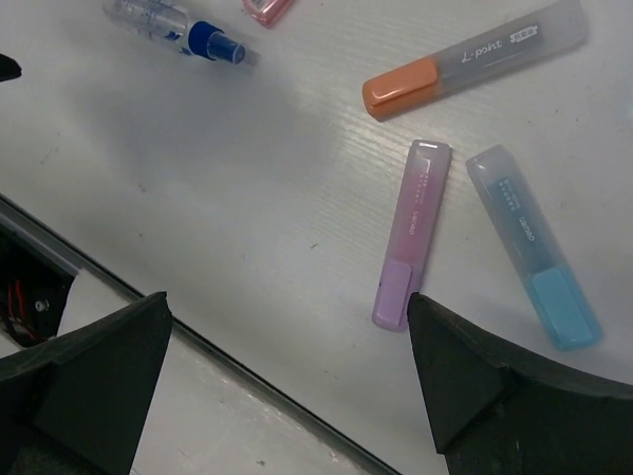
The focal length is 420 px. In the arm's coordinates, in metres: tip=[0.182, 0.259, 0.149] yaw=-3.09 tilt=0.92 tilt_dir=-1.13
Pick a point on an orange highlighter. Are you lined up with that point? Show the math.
Orange highlighter: pixel (554, 29)
Where the gripper would land, going straight down: (381, 274)
Error right in the image ≈ 0.090 m
Error up in the image ≈ 0.132 m
Image right, in the arm's axes = (cos(yaw), sin(yaw)) = (cos(-3.09), sin(-3.09)) = (-0.999, -0.052)
Image up, in the arm's axes = (-sin(yaw), cos(yaw)) = (0.052, -0.999)
Move = error right * image right + error up * image up = 0.090 * (-0.999, -0.052) + 0.132 * (0.052, -0.999) = (-0.083, -0.137) m
New position = tip + move = (0.182, 0.259) + (-0.083, -0.137) = (0.099, 0.122) m
Distance to move = sqrt((-0.083)^2 + (-0.137)^2) = 0.160 m
Lined up (within 0.02 m)? 0.160 >= 0.02, so no
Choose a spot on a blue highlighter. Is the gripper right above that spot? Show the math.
Blue highlighter: pixel (552, 286)
Where the gripper would land, going straight down: (381, 274)
Error right in the image ≈ 0.092 m
Error up in the image ≈ -0.002 m
Image right, in the arm's axes = (cos(yaw), sin(yaw)) = (cos(-3.09), sin(-3.09)) = (-0.999, -0.052)
Image up, in the arm's axes = (-sin(yaw), cos(yaw)) = (0.052, -0.999)
Move = error right * image right + error up * image up = 0.092 * (-0.999, -0.052) + (-0.002) * (0.052, -0.999) = (-0.092, -0.003) m
New position = tip + move = (0.182, 0.259) + (-0.092, -0.003) = (0.090, 0.256) m
Distance to move = sqrt((-0.092)^2 + (-0.003)^2) = 0.092 m
Lined up (within 0.02 m)? 0.092 >= 0.02, so no
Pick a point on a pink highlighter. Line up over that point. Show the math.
Pink highlighter: pixel (429, 158)
Where the gripper would land, going straight down: (381, 274)
Error right in the image ≈ 0.028 m
Error up in the image ≈ 0.070 m
Image right, in the arm's axes = (cos(yaw), sin(yaw)) = (cos(-3.09), sin(-3.09)) = (-0.999, -0.052)
Image up, in the arm's axes = (-sin(yaw), cos(yaw)) = (0.052, -0.999)
Move = error right * image right + error up * image up = 0.028 * (-0.999, -0.052) + 0.070 * (0.052, -0.999) = (-0.024, -0.071) m
New position = tip + move = (0.182, 0.259) + (-0.024, -0.071) = (0.158, 0.188) m
Distance to move = sqrt((-0.024)^2 + (-0.071)^2) = 0.075 m
Lined up already (within 0.02 m)? 0.075 >= 0.02, so no
